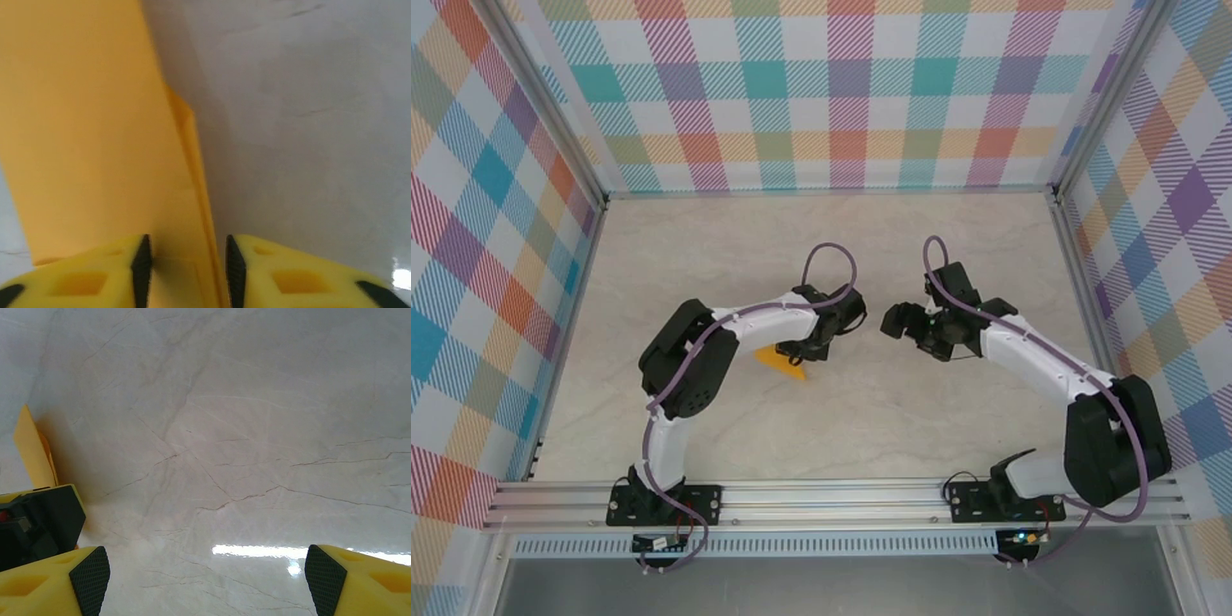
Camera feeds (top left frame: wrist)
1. From fingertips to the paper near (88, 107), what's the distance (cm)?
The gap between the jaw tips and the paper near (88, 107) is about 5.9 centimetres.
